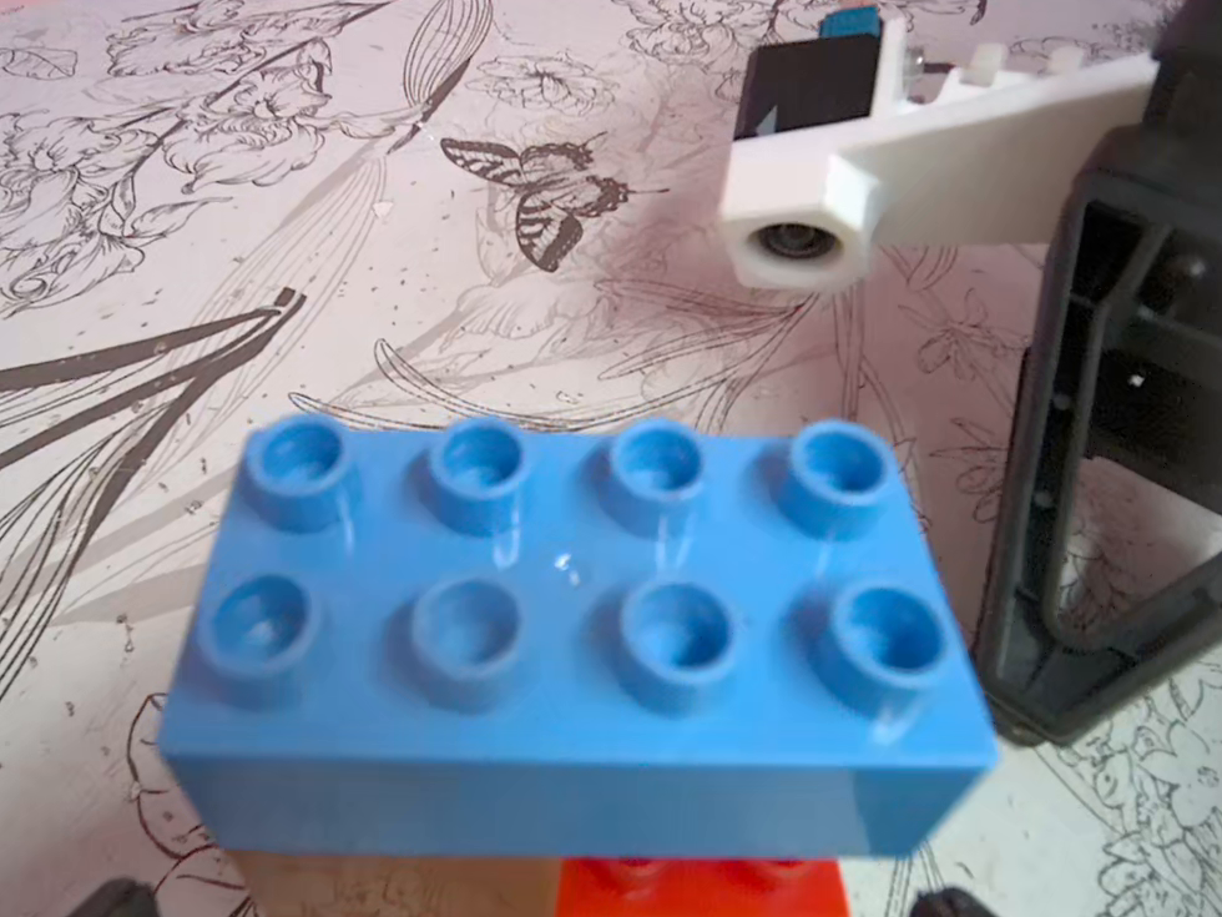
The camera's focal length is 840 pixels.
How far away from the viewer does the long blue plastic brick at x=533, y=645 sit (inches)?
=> about 2.7 inches
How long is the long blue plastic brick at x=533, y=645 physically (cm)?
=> about 6.0 centimetres
